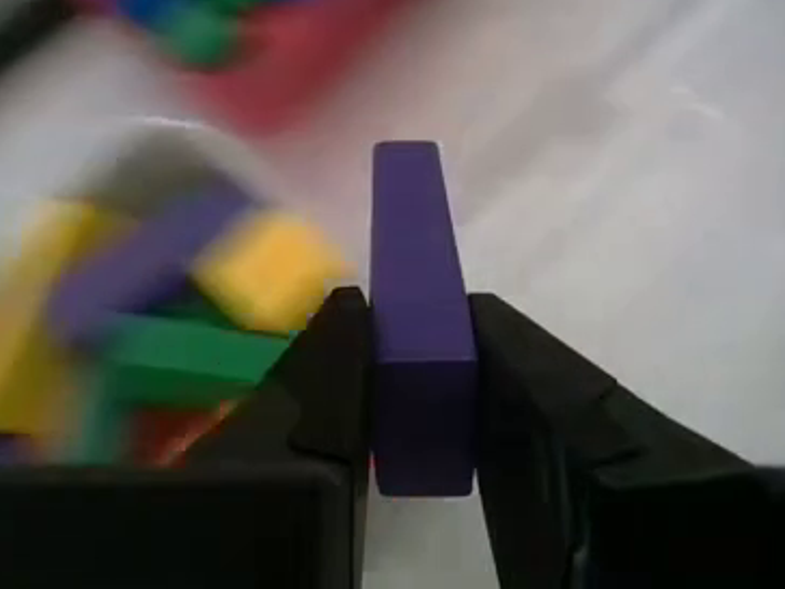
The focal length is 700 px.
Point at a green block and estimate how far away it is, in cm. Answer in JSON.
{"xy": [182, 363], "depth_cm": 18.8}
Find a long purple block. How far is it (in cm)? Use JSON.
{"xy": [425, 344], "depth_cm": 8.5}
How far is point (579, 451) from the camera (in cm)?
6.0
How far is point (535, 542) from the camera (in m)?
0.068
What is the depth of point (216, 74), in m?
0.268
